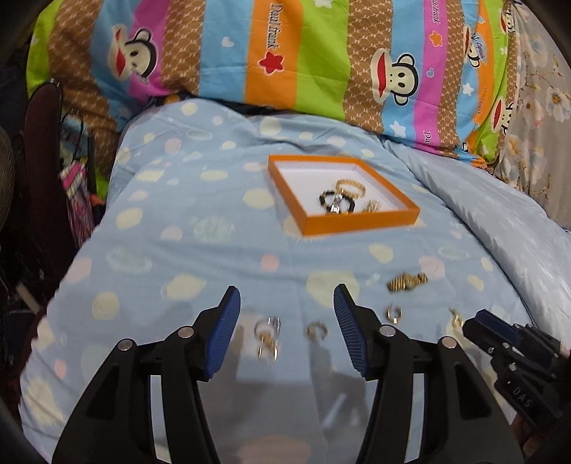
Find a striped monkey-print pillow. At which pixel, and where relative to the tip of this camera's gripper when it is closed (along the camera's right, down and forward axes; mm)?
[286, 54], offset (2, -503, 310)

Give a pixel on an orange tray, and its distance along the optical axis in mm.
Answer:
(360, 223), 279 mm

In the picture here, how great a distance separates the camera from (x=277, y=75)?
465mm

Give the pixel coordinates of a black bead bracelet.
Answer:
(327, 198)

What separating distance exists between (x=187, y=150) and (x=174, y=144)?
5.0 cm

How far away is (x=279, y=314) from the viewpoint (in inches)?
7.22

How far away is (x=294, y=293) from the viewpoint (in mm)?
203

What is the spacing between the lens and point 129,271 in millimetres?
193

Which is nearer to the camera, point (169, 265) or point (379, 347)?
point (379, 347)

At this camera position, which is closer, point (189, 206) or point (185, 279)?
point (185, 279)

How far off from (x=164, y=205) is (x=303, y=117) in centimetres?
42.9

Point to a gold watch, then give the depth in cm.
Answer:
(407, 282), 21.3 cm

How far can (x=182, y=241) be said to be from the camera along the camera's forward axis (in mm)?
239

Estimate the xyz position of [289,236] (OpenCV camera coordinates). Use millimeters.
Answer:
(6, 6, 265)

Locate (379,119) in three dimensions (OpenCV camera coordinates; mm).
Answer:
(300, -357, 585)

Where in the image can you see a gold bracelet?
(352, 187)

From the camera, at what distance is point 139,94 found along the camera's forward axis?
40.8cm

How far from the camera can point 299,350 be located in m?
0.158

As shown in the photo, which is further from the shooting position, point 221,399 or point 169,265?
point 169,265

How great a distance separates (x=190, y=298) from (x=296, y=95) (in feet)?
1.774

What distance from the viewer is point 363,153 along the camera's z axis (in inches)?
19.76

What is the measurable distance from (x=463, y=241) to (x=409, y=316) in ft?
0.764
